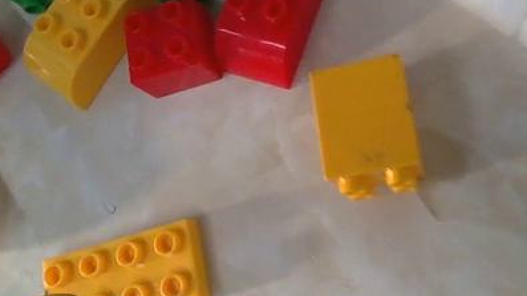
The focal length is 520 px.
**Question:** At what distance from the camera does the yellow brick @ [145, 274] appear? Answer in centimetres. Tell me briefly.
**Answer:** The yellow brick @ [145, 274] sits 19.6 cm from the camera.

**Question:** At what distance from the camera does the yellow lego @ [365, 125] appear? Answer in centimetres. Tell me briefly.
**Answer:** The yellow lego @ [365, 125] sits 17.2 cm from the camera.

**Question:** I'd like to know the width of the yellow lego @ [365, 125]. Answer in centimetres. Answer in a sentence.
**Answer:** To fit around the yellow lego @ [365, 125], the fingers should spread 3.1 cm.

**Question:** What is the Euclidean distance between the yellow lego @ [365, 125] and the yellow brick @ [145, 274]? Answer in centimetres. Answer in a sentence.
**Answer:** The direct distance between the yellow lego @ [365, 125] and the yellow brick @ [145, 274] works out to 10.2 cm.

